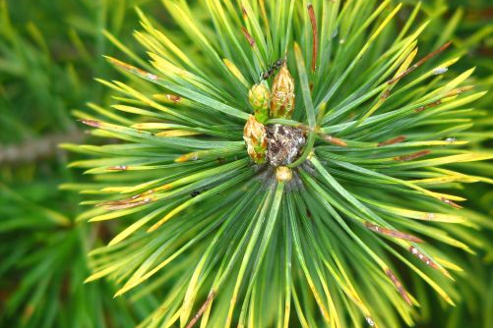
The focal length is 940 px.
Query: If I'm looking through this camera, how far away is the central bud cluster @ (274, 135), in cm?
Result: ~16cm
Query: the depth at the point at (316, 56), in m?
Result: ~0.17m
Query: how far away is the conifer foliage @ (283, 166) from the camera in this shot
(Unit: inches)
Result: ~6in
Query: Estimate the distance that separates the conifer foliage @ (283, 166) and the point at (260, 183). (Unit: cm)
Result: ~1cm
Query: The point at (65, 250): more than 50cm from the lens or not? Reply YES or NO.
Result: NO
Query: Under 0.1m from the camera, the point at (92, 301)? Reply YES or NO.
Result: NO
